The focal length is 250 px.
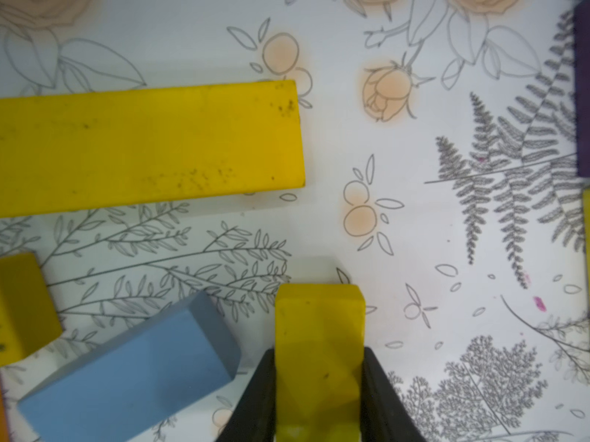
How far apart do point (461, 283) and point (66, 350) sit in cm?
15.1

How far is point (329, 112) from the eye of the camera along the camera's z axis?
3.42 inches

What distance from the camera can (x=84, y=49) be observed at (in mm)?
83

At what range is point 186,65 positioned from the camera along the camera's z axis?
8.5 centimetres

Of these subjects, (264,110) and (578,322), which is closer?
(264,110)

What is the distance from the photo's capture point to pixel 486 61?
0.085 m

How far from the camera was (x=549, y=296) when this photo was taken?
0.324ft

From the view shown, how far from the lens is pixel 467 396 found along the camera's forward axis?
0.342ft

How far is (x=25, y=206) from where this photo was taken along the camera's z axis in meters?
0.075

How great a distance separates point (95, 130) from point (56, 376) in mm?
74

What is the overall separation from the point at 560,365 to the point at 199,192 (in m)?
0.166

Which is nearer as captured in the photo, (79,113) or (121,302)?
(79,113)

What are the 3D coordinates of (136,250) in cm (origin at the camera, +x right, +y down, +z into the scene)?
(-5.5, 1.0, 9.1)

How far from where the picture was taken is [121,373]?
0.080 metres

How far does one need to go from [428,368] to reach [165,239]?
11.5 cm

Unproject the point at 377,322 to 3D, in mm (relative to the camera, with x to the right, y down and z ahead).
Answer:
(33, 38, 98)
